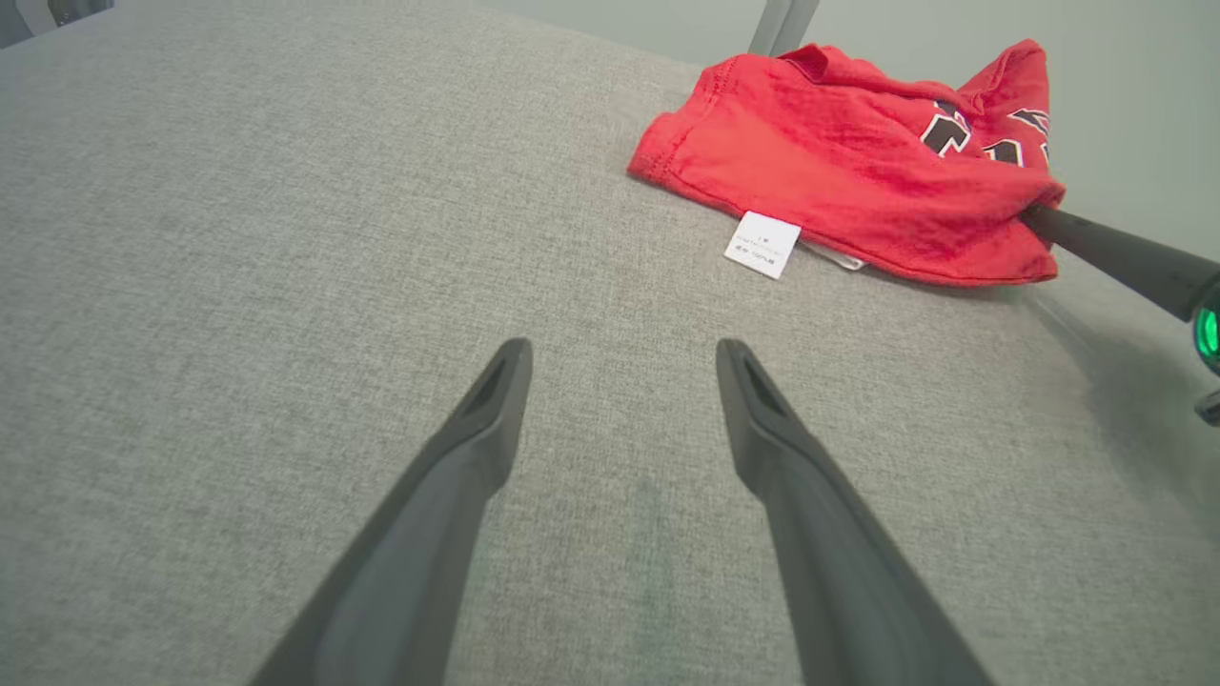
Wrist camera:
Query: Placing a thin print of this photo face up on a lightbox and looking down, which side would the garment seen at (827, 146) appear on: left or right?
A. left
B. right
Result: B
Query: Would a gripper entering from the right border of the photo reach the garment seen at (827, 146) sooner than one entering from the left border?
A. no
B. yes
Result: B
